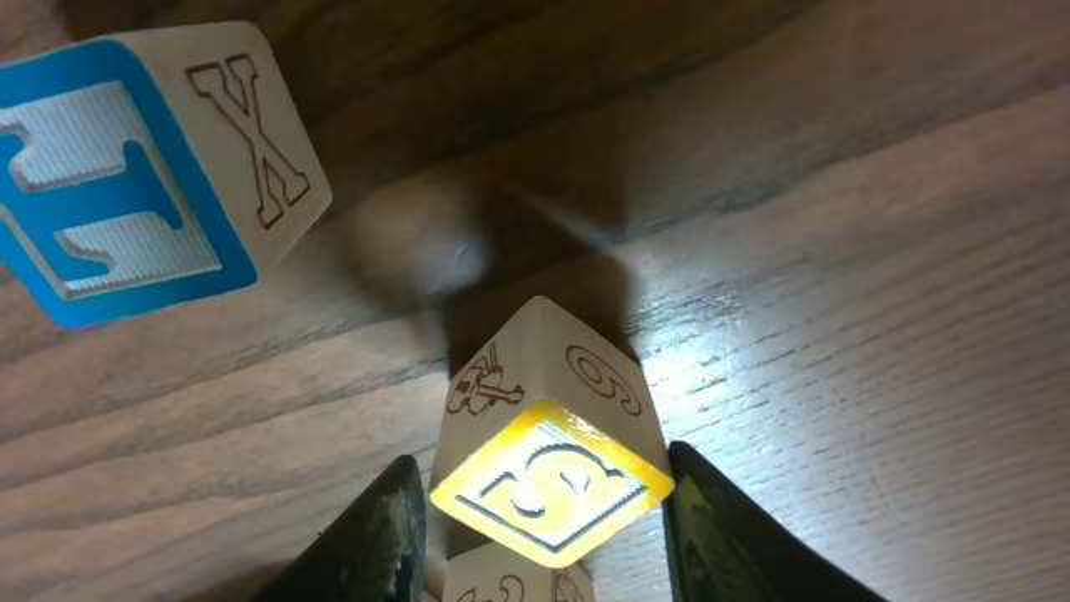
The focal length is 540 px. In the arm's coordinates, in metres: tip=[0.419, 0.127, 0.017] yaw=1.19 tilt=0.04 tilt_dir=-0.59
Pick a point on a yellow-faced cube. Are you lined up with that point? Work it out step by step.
Yellow-faced cube: at (544, 477)
Spot straight below the gripper: (528, 497)
Offset right in the picture: about 0.003 m
Offset up in the picture: about 0.009 m
Picture right, in the arm's axes = (cos(yaw), sin(yaw)) = (cos(1.19), sin(1.19)) = (0.372, 0.928)
Picture up, in the arm's axes = (-sin(yaw), cos(yaw)) = (-0.928, 0.372)
Move = offset right * picture right + offset up * picture up = 0.003 * (0.372, 0.928) + 0.009 * (-0.928, 0.372) = (-0.007, 0.006) m
New position = tip + move = (0.419, 0.127) + (-0.007, 0.006) = (0.412, 0.133) m
Distance to move = sqrt((-0.007)^2 + 0.006^2) = 0.009 m
Lined up (within 0.02 m)? 0.009 < 0.02, so yes
